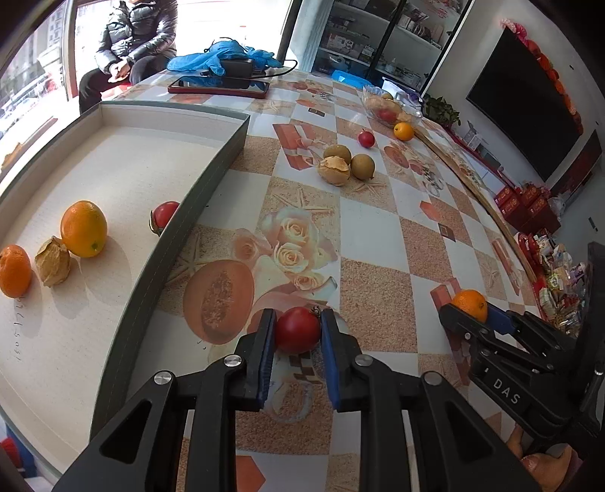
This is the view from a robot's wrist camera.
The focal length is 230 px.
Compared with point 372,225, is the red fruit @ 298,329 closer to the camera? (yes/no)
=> Yes
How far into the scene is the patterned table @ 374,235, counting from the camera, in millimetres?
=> I'd estimate 186 mm.
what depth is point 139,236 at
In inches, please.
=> Roughly 5.0 in.
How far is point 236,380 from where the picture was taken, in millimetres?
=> About 69 mm.
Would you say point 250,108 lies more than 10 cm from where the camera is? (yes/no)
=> Yes
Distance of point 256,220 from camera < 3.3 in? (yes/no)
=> No
